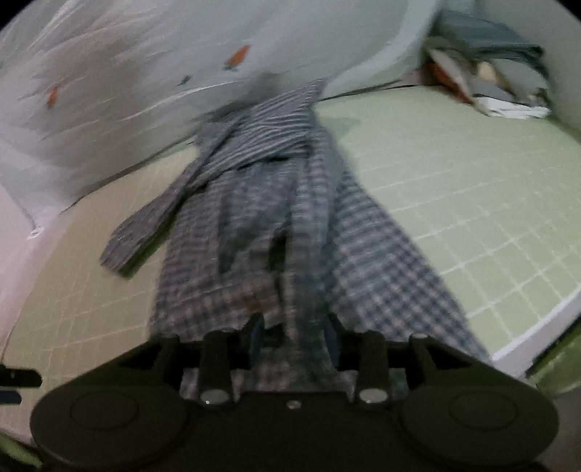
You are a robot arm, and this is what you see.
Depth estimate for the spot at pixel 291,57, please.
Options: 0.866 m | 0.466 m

0.466 m

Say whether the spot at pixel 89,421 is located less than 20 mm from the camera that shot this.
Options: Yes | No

No

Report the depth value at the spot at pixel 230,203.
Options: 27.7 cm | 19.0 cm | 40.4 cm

27.7 cm

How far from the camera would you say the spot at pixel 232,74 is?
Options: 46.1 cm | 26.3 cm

46.1 cm

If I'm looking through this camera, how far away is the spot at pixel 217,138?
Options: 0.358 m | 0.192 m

0.358 m

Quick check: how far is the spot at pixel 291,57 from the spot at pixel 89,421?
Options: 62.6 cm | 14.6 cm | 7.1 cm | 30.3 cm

62.6 cm

